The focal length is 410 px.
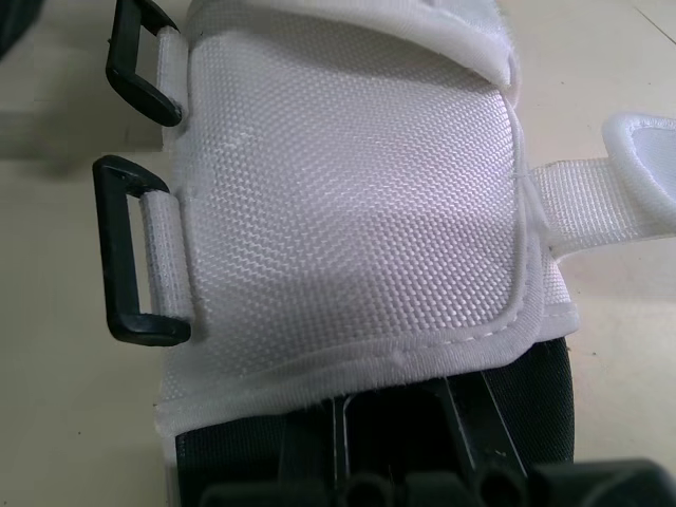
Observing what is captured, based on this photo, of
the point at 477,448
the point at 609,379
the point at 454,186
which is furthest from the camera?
the point at 609,379

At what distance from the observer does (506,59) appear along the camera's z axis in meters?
0.10

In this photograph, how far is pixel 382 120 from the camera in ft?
0.28

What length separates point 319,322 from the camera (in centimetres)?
6.9

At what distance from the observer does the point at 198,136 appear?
3.38 inches

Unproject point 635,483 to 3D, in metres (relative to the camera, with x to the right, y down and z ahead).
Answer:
(0.032, 0.025, 0.044)

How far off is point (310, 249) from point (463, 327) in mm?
29

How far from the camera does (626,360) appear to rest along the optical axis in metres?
0.15

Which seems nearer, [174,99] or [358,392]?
[358,392]

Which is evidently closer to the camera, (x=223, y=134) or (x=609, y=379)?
(x=223, y=134)

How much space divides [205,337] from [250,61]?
0.06 metres

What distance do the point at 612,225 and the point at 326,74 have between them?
7.3cm

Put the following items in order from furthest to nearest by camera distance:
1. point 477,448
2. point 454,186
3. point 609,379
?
point 609,379 → point 454,186 → point 477,448

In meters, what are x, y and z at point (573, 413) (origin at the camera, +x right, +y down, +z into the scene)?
(0.052, 0.035, 0.091)

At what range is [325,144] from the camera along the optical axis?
0.258 ft

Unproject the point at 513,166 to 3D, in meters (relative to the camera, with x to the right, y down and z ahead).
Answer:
(0.039, -0.020, 0.093)

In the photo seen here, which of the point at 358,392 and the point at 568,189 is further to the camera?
the point at 568,189

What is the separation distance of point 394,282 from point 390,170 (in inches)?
0.89

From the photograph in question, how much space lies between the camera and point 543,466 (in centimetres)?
5.2

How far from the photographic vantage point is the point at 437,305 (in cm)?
6.9

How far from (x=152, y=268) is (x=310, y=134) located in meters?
0.04

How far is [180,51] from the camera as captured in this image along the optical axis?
0.309ft
